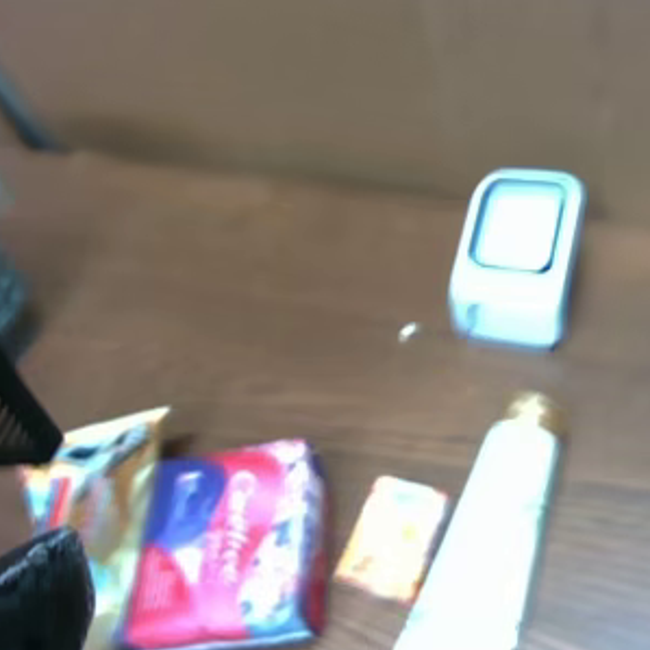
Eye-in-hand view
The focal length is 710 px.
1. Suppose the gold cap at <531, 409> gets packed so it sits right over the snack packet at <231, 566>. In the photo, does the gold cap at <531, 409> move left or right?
Left.
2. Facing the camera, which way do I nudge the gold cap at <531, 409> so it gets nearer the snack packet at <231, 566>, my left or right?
Right.
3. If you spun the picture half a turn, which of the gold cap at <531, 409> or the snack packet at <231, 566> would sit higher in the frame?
The snack packet.
